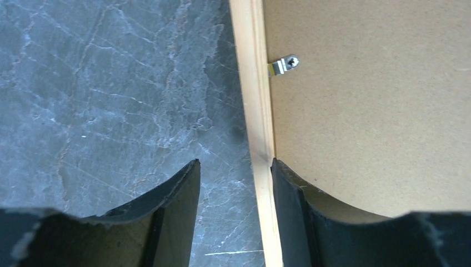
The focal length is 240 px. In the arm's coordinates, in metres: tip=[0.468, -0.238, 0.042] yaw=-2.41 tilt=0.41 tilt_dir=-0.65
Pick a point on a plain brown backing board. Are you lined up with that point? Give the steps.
Plain brown backing board: pixel (371, 100)
Where the gripper would land: (239, 141)
Offset right in the image ≈ 0.079 m
Offset up in the image ≈ 0.038 m
Image right, in the arm's axes = (cos(yaw), sin(yaw)) = (cos(-2.41), sin(-2.41)) = (-0.744, -0.668)
Image up, in the arm's axes = (-sin(yaw), cos(yaw)) = (0.668, -0.744)
Move = offset right * image right + offset up * image up = 0.079 * (-0.744, -0.668) + 0.038 * (0.668, -0.744) = (-0.033, -0.081) m
New position = tip + move = (0.468, -0.238) + (-0.033, -0.081) = (0.435, -0.319) m
Distance to move = sqrt((-0.033)^2 + (-0.081)^2) = 0.087 m
Lined up (within 0.02 m)? 0.087 >= 0.02, so no
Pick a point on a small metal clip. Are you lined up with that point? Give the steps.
Small metal clip: pixel (286, 63)
Where the gripper would land: (239, 141)
Offset right in the image ≈ 0.027 m
Offset up in the image ≈ 0.059 m
Image right, in the arm's axes = (cos(yaw), sin(yaw)) = (cos(-2.41), sin(-2.41)) = (-0.744, -0.668)
Image up, in the arm's axes = (-sin(yaw), cos(yaw)) = (0.668, -0.744)
Move = offset right * image right + offset up * image up = 0.027 * (-0.744, -0.668) + 0.059 * (0.668, -0.744) = (0.019, -0.062) m
New position = tip + move = (0.468, -0.238) + (0.019, -0.062) = (0.487, -0.300) m
Distance to move = sqrt(0.019^2 + (-0.062)^2) = 0.065 m
Lined up (within 0.02 m)? 0.065 >= 0.02, so no
